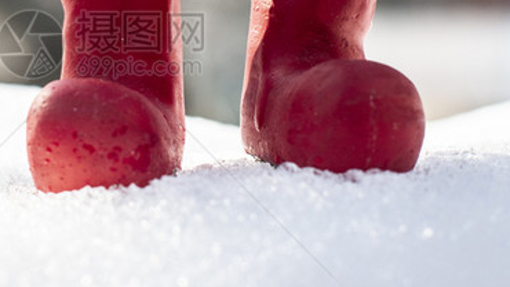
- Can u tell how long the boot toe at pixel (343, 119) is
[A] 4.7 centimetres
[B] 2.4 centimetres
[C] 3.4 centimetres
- B
